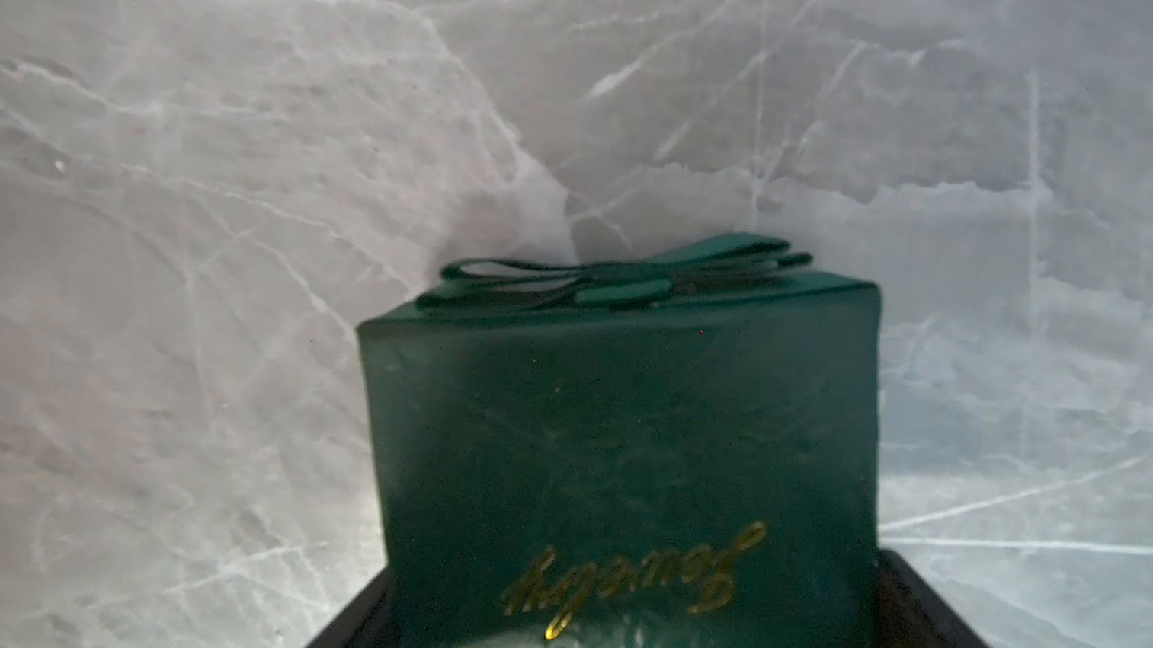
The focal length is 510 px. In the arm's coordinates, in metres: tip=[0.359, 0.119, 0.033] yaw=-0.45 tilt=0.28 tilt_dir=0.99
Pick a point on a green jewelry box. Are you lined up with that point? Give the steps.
Green jewelry box: at (626, 420)
Going straight down, the gripper lands at: (651, 579)
Error right in the image ≈ -0.005 m
Error up in the image ≈ 0.033 m
Image right, in the arm's axes = (cos(yaw), sin(yaw)) = (cos(-0.45), sin(-0.45)) = (0.900, -0.435)
Image up, in the arm's axes = (-sin(yaw), cos(yaw)) = (0.435, 0.900)
Move = error right × image right + error up × image up = -0.005 × (0.900, -0.435) + 0.033 × (0.435, 0.900) = (0.010, 0.032) m
Goal = tip + move = (0.359, 0.119) + (0.010, 0.032) = (0.369, 0.151) m
Length of the move = √(0.010² + 0.032²) = 0.034 m
Lined up (within 0.02 m)? 0.034 ≥ 0.02, so no
